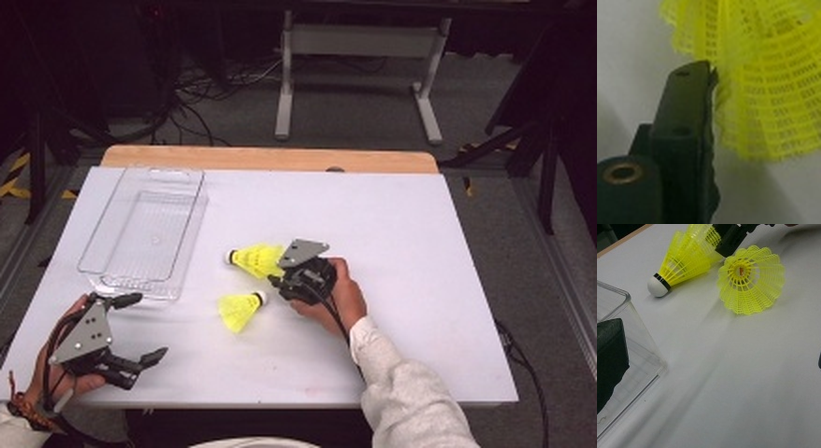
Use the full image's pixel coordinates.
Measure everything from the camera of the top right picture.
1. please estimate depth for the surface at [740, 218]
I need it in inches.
4.7
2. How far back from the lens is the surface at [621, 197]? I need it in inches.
2.5
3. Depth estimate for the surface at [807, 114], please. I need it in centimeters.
12.9
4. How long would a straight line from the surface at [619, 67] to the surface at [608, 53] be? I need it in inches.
0.2
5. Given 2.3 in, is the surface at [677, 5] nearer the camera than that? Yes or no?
No.
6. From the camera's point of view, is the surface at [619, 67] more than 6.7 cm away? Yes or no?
Yes.
